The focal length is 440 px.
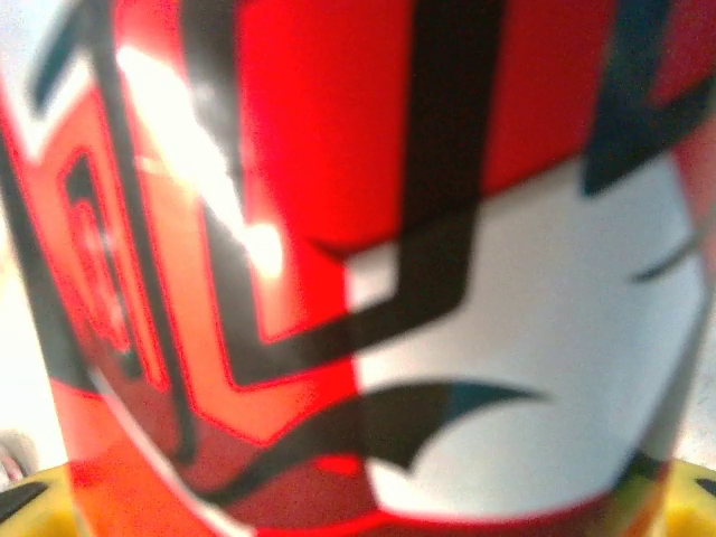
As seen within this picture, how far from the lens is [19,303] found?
0.25 m

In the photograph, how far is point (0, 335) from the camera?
247mm

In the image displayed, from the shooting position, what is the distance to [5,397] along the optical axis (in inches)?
9.49

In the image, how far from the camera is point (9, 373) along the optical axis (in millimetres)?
242

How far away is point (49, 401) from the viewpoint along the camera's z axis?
23.5 centimetres

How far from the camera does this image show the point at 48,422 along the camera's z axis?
233mm

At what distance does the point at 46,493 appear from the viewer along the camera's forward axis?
0.06 m
